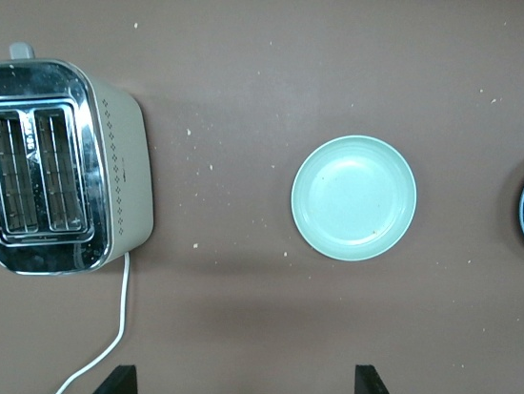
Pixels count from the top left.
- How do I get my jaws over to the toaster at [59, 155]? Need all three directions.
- Left by 9.7 inches / up by 5.2 inches / forward by 11.4 inches
